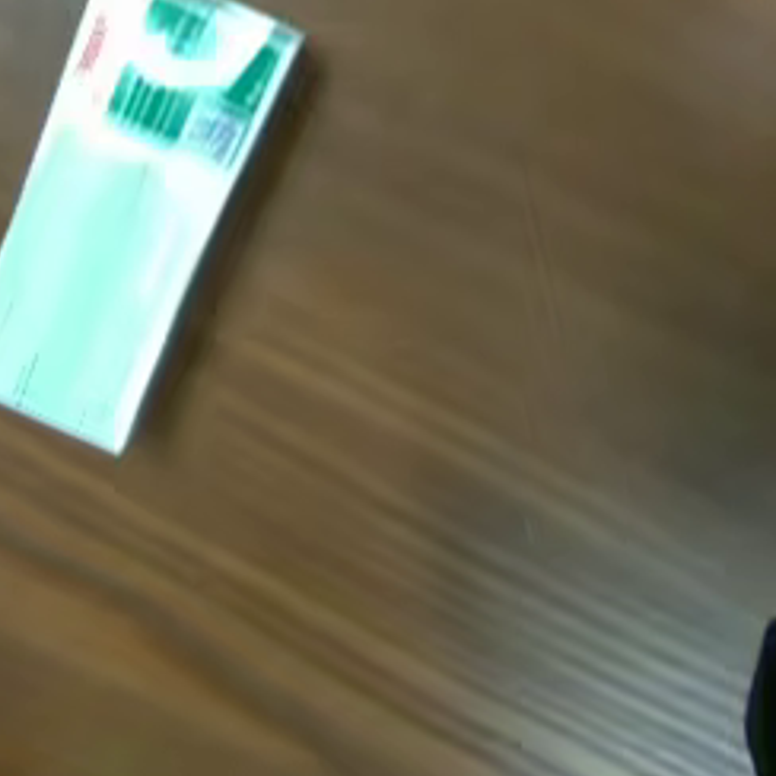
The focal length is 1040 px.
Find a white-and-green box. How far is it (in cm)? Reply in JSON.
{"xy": [179, 62], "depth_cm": 24.8}
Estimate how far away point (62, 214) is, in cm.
26.3
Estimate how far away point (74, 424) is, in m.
0.28
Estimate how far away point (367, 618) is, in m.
0.32
